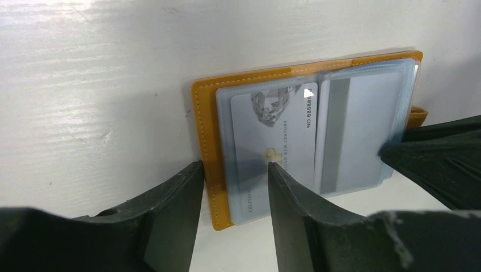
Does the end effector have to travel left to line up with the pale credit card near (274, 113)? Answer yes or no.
no
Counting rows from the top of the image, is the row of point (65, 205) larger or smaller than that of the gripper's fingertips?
larger
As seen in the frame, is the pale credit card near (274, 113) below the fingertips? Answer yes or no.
no
